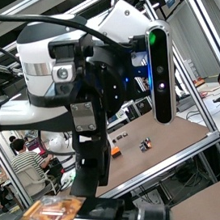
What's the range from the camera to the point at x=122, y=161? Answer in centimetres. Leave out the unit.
234.5

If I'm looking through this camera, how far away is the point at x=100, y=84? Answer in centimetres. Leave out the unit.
32.6

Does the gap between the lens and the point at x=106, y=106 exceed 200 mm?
yes

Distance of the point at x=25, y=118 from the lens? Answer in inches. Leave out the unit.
15.3

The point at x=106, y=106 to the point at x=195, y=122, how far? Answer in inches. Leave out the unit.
79.6

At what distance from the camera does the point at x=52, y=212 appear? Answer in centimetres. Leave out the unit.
14.2

